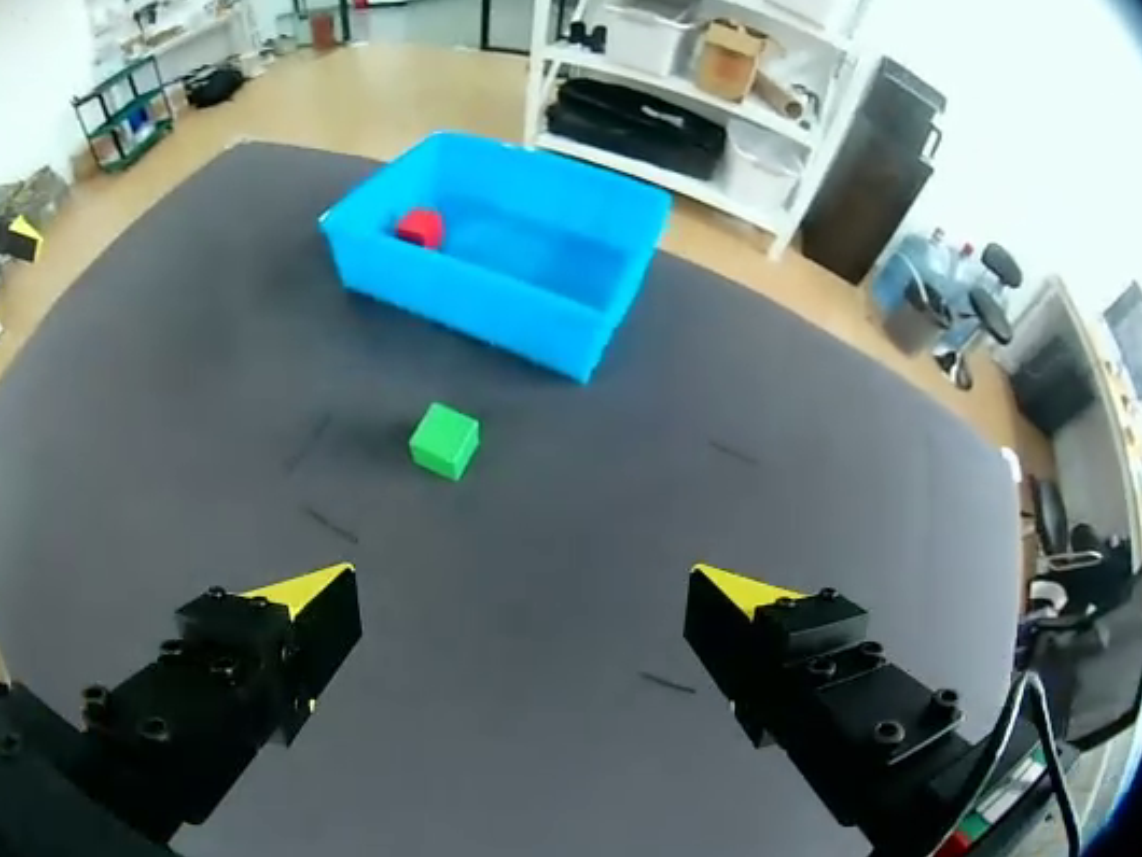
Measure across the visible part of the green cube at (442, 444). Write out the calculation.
Physical size ≈ 4.0 cm
Edge pixels: (429, 472), (459, 412)
Size in the image = √((459 − 429)² + (472 − 412)²) = 67 px
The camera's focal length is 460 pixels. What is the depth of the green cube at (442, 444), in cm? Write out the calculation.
Distance from the camera = focal length × physical size / size in the image = 460 × 4.0 / 67 = 27.5 cm
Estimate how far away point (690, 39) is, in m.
1.087
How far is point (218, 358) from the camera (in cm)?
30.4
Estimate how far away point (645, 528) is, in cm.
27.0
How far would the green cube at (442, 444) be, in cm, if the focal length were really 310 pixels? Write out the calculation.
Distance from the camera = focal length × physical size / size in the image = 310 × 4.0 / 67 = 18.5 cm
